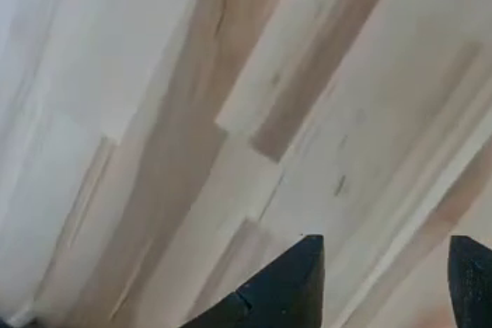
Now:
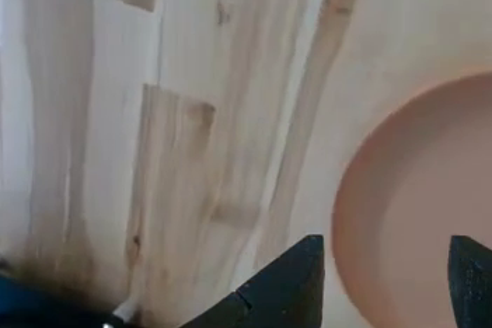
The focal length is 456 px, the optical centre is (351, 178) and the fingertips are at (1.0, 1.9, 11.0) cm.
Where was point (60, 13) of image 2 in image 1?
[188, 139]
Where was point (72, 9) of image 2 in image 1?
[201, 137]
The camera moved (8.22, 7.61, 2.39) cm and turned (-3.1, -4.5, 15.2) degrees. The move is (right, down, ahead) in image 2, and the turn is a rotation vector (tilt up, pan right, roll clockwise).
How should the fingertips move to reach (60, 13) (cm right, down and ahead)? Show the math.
In image 1: (188, 139)
Lens distortion: small
Without the rotation = (188, 139) rotated by (3.1, 4.5, -15.2) degrees = (219, 154)
Shift in x = 219 - 60 = 159 px
Pixels from centre = 219 - 351 = -132 px
Depth = (focal length · move right - pixels from centre · move ahead) / shift = (456 · 8.22 - (-132) · 2.39) / 159 = (3748.32 - (-315.48)) / 159 = 4063.8 / 159 = 25.6 cm
Right of the camera ≈ -16.6 cm
Down from the camera ≈ -9.4 cm
Offset = (right, down, depth) - fingertips = (-16.6, -9.4, 25.6) - (1.0, 1.9, 11.0) = (-17.6, -11.3, 14.6) cm
Would the fingertips close on that exact spot? no
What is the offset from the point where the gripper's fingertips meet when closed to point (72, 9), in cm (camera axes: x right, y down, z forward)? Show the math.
In image 1: (201, 137)
Lens distortion: small
Without the rotation = (201, 137) rotated by (3.1, 4.5, -15.2) degrees = (230, 149)
Shift in x = 230 - 72 = 158 px
Pixels from centre = 230 - 351 = -121 px
Depth = (focal length · move right - pixels from centre · move ahead) / shift = (456 · 8.22 - (-121) · 2.39) / 158 = (3748.32 - (-289.19)) / 158 = 4037.51 / 158 = 25.6 cm
Right of the camera ≈ -15.9 cm
Down from the camera ≈ -9.6 cm
Offset = (right, down, depth) - fingertips = (-15.9, -9.6, 25.6) - (1.0, 1.9, 11.0) = (-16.9, -11.5, 14.6) cm
Would the fingertips close on that exact spot? no
